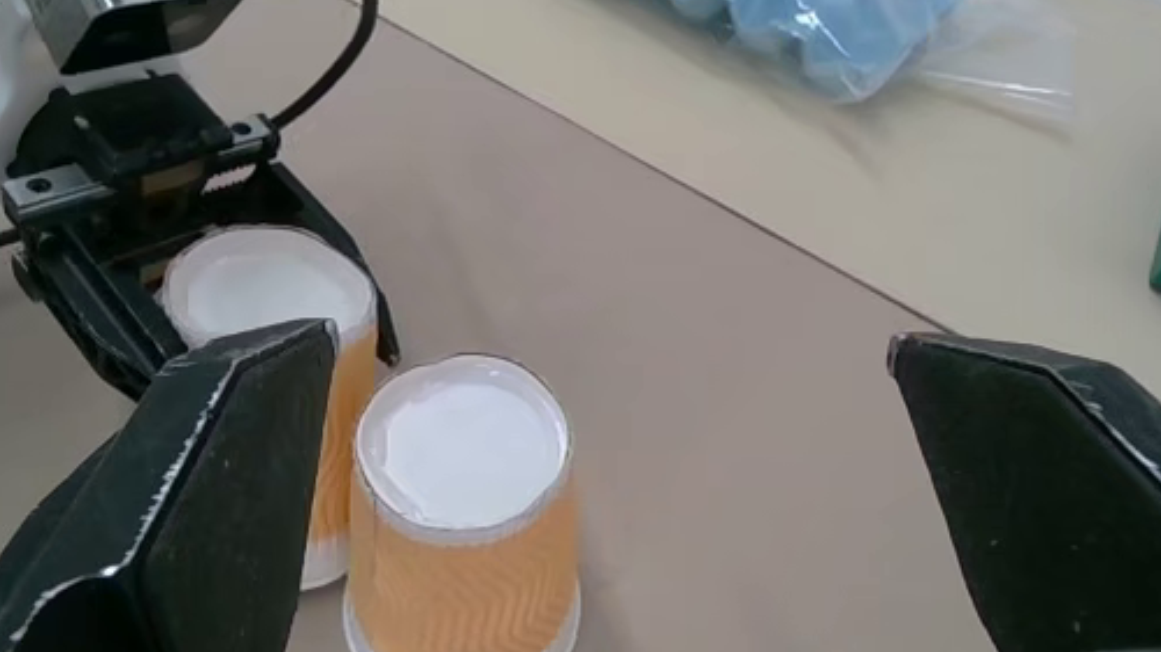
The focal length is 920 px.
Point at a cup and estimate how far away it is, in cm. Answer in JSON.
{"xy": [463, 581], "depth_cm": 21.7}
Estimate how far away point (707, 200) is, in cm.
42.2
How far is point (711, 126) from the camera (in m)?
0.465
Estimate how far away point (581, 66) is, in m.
0.496
